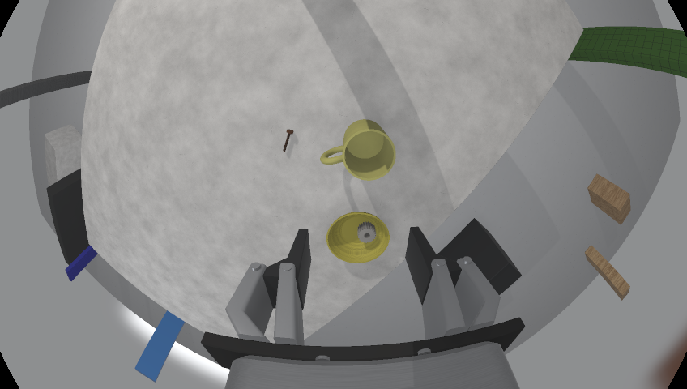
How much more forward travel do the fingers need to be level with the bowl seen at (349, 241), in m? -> Around 0.281 metres forward.
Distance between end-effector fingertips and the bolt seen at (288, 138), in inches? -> The bolt seen at (288, 138) is 11.6 inches away.
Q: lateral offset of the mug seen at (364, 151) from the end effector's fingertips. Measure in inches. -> About 1.1 inches right.
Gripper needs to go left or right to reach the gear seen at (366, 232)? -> Looks like right.
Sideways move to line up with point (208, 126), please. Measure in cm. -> Close to 26.1 centimetres left.
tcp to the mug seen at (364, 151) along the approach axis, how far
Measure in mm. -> Approx. 277 millimetres.
